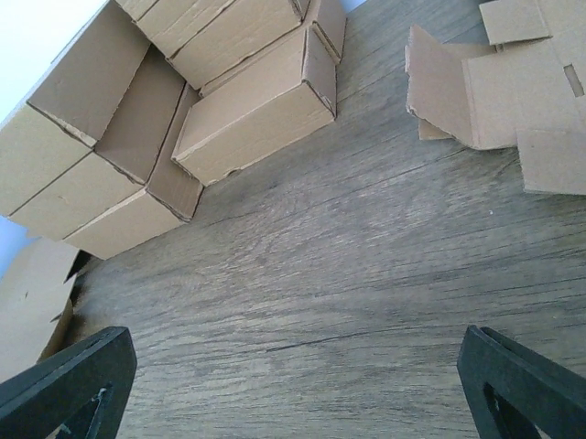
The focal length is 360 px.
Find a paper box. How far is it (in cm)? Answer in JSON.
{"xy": [111, 174], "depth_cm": 36.0}
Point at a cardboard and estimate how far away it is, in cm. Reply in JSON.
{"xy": [59, 121], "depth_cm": 31.0}
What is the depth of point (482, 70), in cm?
23.9
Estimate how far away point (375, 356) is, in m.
0.200
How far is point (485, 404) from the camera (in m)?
0.088
